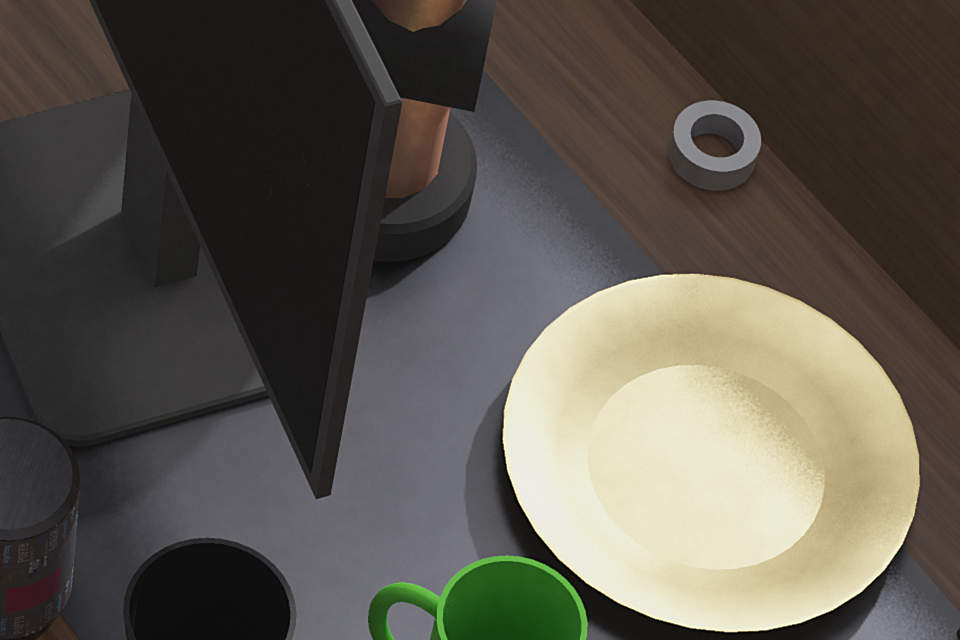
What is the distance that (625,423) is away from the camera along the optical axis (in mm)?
2106

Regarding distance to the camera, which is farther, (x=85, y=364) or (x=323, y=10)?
(x=85, y=364)

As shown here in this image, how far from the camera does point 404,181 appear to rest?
212.3 centimetres

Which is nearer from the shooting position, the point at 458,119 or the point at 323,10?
the point at 323,10

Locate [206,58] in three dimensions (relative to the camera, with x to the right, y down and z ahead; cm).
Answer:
(-13.4, -12.9, 185.3)

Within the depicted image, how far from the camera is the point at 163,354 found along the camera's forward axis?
2085 mm

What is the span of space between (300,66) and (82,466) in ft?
1.350

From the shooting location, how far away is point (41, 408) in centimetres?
205.5

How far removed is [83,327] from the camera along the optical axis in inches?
82.21

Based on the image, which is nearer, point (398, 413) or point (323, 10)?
point (323, 10)

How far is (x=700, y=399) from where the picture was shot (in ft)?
6.960

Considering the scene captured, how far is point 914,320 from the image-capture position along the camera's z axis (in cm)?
217.7

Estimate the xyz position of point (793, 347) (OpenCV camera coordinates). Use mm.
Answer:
(178, 16, 2138)

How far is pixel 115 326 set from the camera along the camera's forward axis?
2091 mm

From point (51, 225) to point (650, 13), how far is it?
0.720 m

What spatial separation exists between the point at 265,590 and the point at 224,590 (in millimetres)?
29

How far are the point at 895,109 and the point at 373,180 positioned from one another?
927 millimetres
